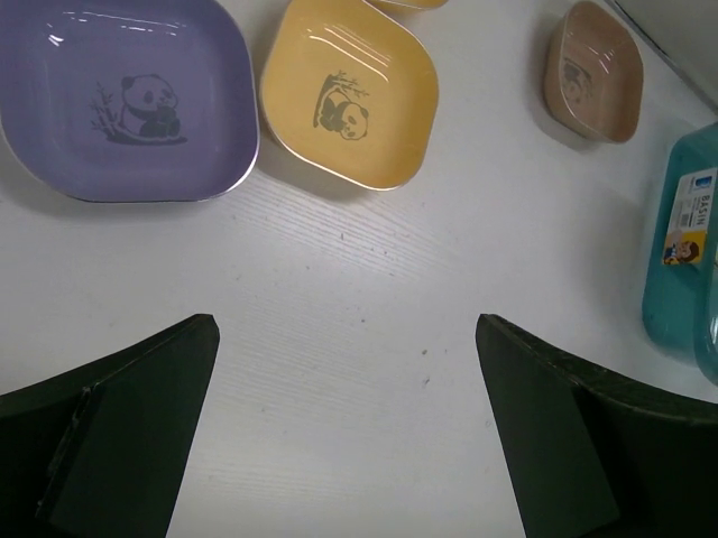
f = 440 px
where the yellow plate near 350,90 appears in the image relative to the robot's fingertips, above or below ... above
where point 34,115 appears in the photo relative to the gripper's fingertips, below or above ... above
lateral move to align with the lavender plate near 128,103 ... 149 mm to the left
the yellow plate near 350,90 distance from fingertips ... 273 mm
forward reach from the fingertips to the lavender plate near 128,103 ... 190 mm
